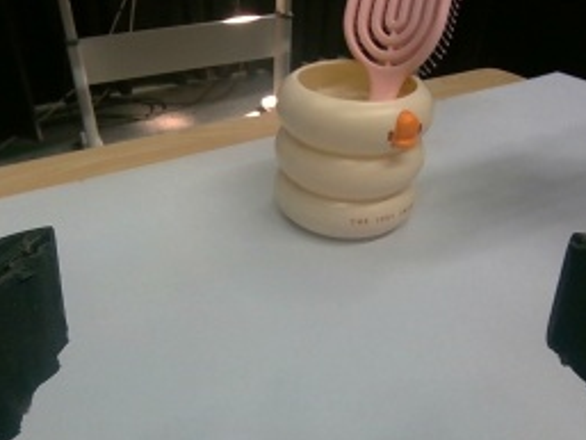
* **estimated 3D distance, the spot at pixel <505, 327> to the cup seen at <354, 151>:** 132 millimetres
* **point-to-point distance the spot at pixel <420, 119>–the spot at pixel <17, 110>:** 1593 millimetres
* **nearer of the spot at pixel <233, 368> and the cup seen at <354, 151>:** the spot at pixel <233, 368>
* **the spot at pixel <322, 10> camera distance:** 2330 millimetres
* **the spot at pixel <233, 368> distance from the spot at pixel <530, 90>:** 513 millimetres
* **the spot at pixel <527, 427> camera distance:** 233 millimetres
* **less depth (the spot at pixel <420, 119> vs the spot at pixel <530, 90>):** the spot at pixel <420, 119>
